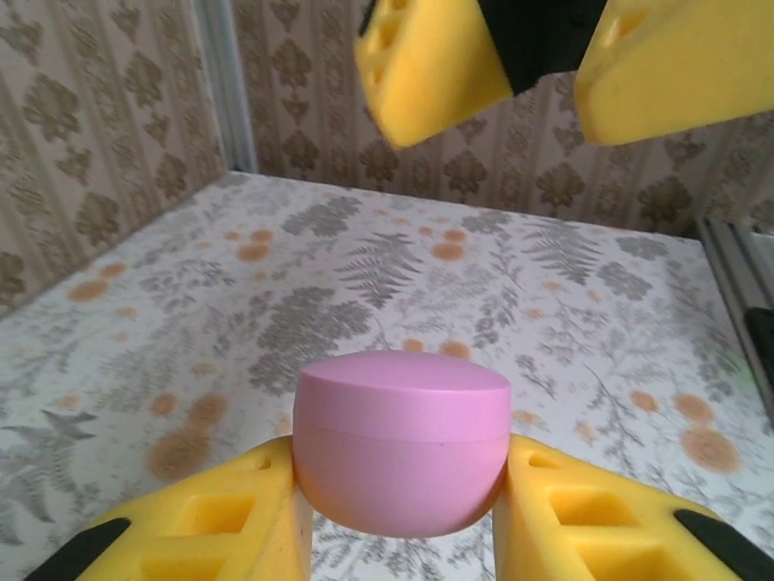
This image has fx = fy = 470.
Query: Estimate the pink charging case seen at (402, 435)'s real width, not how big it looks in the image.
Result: 3.5 cm
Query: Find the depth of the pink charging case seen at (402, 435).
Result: 6.9 cm
